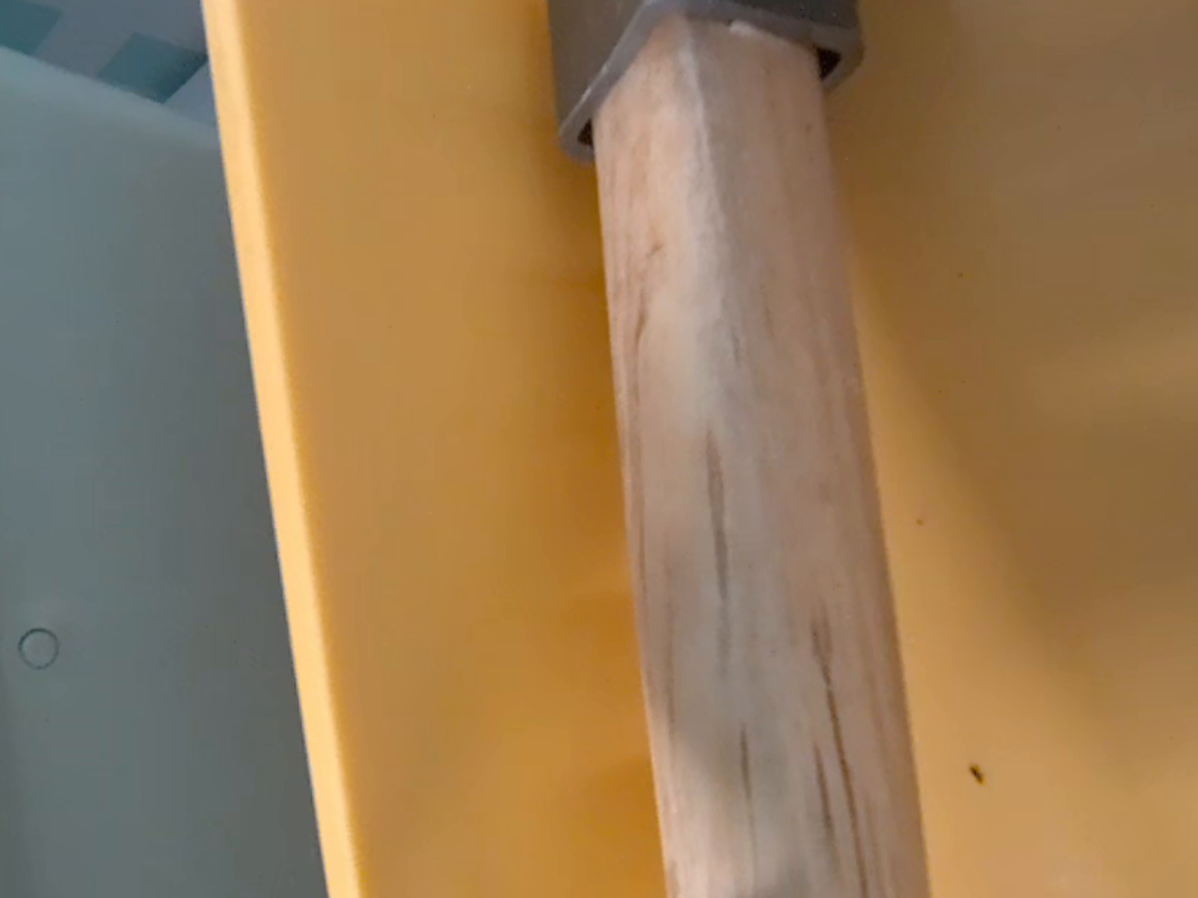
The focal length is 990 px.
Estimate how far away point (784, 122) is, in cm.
10.9
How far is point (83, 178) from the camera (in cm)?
17.1
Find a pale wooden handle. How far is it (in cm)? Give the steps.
Pixel: (794, 869)
Endpoints: (648, 712), (900, 681)
Size in the image = √((900 − 648)² + (712 − 681)²) = 254 px
Real size ≈ 2.6 cm
Distance = focal length × real size / size in the image = 990 × 2.6 / 254 = 10.1 cm
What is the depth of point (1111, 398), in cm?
11.7
